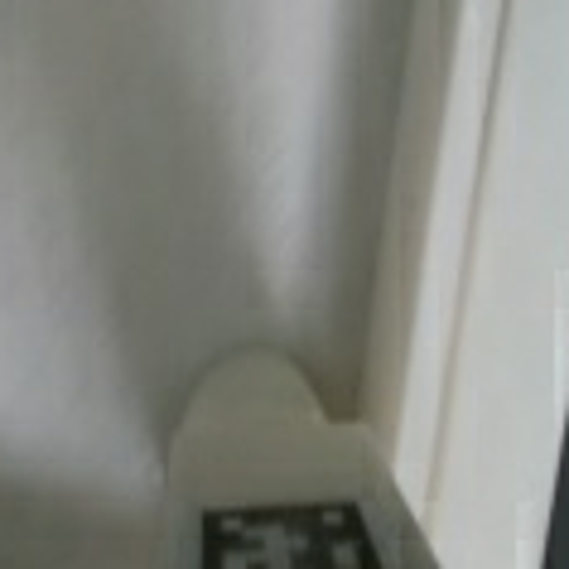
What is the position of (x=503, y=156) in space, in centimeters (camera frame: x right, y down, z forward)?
(3.5, -1.2, 12.6)

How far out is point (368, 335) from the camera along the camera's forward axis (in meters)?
0.150

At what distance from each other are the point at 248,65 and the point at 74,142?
33 mm

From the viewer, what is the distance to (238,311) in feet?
0.486

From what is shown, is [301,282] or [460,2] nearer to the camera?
[460,2]

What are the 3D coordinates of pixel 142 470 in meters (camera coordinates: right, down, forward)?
(-0.028, 0.020, 0.147)

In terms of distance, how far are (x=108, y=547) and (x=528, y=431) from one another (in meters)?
0.079

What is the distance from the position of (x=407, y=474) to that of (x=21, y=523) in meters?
0.074

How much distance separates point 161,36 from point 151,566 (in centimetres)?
5.8

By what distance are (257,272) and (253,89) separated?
20mm

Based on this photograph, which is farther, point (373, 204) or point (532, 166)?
point (373, 204)

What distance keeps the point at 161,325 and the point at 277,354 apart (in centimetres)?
2.3

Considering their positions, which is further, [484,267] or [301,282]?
[301,282]

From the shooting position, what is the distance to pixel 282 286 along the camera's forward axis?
0.149m

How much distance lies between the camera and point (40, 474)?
144 mm

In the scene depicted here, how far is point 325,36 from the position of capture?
0.482ft

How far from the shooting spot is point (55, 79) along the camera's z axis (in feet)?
0.458

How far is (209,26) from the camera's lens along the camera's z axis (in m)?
0.143

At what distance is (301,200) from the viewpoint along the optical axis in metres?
0.149

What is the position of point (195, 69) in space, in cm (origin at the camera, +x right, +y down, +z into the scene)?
(-1.7, -2.3, 14.4)

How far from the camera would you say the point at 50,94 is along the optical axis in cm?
14.0
